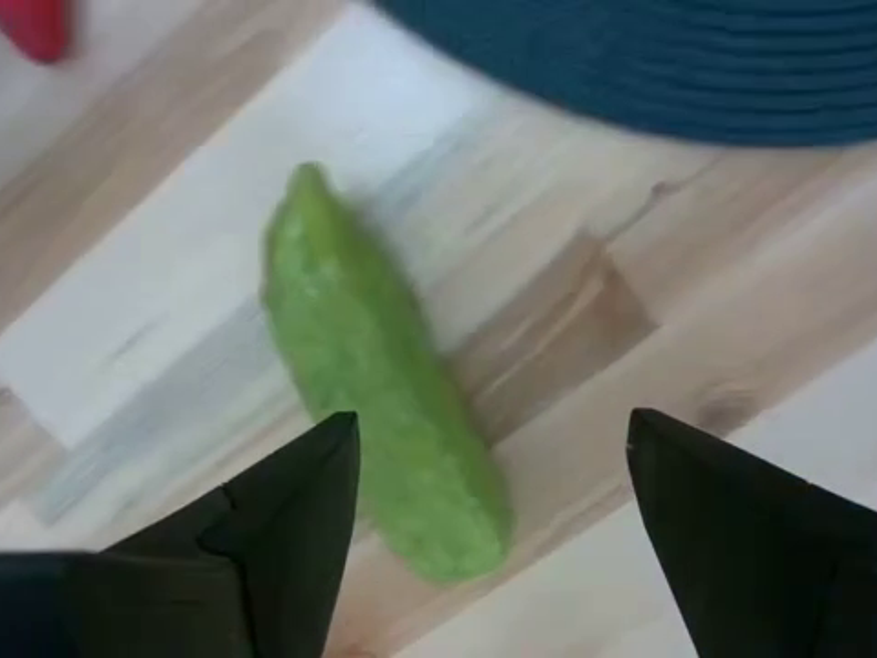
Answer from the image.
Set the gripper width for the cucumber at column 353, row 344: how wide is it in cm? Tell me briefly.
Answer:
The physical width of the cucumber at column 353, row 344 comes out to 3.8 cm.
What does the cucumber at column 353, row 344 measure lengthwise in cm? Tell me briefly.
Answer:
The actual length of the cucumber at column 353, row 344 is close to 11.8 cm.
